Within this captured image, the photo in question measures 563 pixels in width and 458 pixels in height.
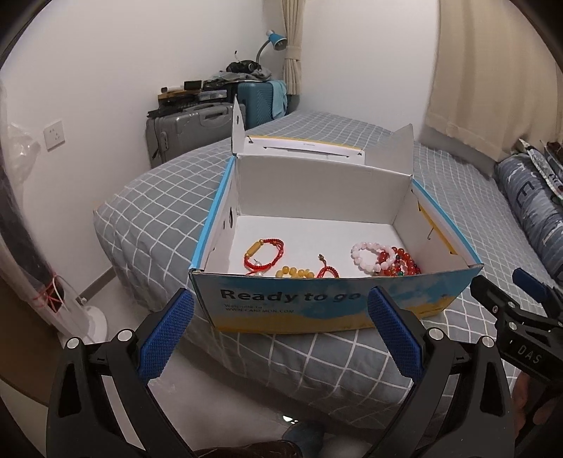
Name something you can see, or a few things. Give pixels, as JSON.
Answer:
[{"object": "blue bolster", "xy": [531, 204]}, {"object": "pink bead bracelet", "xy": [369, 255]}, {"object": "yellow bead bracelet", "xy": [295, 272]}, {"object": "small red cord bracelet", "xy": [327, 269]}]

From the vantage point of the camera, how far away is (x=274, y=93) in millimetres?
1075

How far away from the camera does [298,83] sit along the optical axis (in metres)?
1.126

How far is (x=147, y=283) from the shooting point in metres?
0.325

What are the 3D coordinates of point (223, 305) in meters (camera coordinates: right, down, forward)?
(-0.051, 0.068, 0.185)

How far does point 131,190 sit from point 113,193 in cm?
49.2

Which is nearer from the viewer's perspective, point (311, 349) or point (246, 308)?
point (246, 308)

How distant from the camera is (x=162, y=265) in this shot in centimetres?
31.0

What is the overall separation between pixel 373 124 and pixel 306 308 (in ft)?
4.383

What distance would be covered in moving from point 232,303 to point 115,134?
36.21 inches

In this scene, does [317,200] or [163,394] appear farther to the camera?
[163,394]

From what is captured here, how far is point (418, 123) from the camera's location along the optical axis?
99.3 centimetres

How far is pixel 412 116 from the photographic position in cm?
99.0

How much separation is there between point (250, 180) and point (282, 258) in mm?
140

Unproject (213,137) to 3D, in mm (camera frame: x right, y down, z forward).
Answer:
(-289, -405, 846)

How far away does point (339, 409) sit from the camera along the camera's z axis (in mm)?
256

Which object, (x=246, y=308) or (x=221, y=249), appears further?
(x=221, y=249)

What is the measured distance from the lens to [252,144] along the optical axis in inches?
21.34
